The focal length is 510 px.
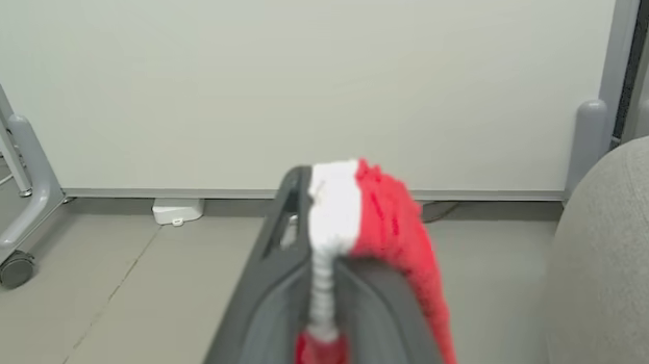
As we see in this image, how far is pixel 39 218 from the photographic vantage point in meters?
0.92

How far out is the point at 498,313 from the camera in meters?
0.73

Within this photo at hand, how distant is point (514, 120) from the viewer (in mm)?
742

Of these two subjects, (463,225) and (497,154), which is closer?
(497,154)

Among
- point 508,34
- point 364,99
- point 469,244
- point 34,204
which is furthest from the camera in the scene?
point 34,204

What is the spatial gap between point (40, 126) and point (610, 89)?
927mm

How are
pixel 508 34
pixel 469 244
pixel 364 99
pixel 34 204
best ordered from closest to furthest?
1. pixel 508 34
2. pixel 364 99
3. pixel 469 244
4. pixel 34 204

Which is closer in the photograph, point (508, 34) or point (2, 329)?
point (508, 34)

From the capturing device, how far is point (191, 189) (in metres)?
0.92

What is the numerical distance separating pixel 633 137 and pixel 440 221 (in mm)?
328

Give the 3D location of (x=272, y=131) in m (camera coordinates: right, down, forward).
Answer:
(-0.086, -0.082, 0.822)

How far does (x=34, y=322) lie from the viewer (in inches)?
31.59

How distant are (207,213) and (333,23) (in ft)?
1.53

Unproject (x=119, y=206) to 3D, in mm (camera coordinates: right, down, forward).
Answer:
(-420, 50, 1040)

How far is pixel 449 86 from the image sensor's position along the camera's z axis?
2.386 feet

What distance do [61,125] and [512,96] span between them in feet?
2.46

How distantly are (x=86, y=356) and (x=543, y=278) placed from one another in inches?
26.79

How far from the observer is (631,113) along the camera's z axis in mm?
710

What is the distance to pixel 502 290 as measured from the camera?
0.76 metres

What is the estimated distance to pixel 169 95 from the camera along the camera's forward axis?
81.2 cm

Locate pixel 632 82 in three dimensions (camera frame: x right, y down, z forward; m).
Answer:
(0.432, -0.139, 0.695)

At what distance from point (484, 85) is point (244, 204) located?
1.686 feet

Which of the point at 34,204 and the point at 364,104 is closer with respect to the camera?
the point at 364,104
